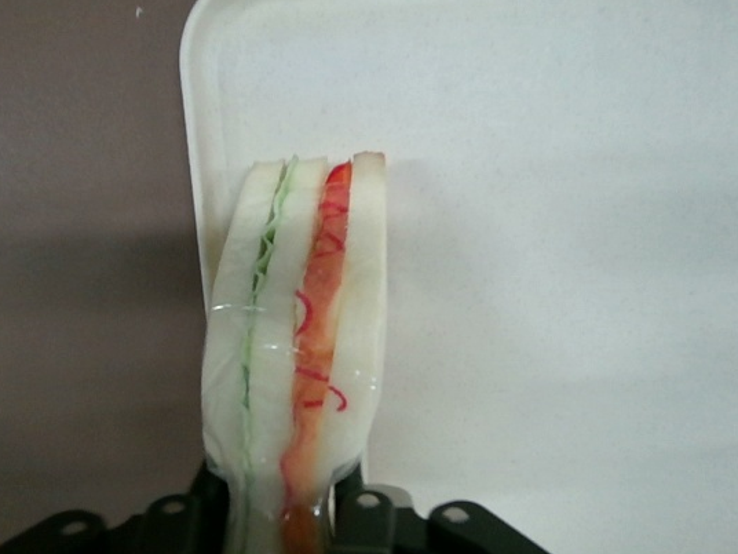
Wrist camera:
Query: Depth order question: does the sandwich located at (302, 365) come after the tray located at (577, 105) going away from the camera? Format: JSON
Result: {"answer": false}
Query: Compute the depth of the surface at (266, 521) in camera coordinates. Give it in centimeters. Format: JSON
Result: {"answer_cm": 12.3}
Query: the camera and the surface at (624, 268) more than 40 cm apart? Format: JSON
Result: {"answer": false}
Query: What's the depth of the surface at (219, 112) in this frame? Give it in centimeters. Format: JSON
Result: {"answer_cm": 20.0}
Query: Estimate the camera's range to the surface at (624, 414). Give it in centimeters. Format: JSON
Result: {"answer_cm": 22.1}
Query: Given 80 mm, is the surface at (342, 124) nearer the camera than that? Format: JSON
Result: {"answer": false}
